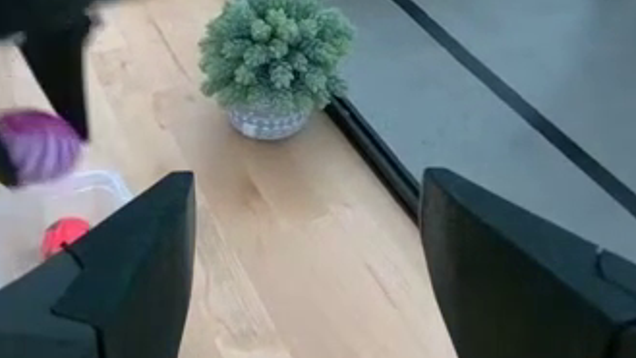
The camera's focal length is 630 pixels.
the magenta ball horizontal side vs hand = left
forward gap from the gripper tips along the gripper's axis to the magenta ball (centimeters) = 23.8
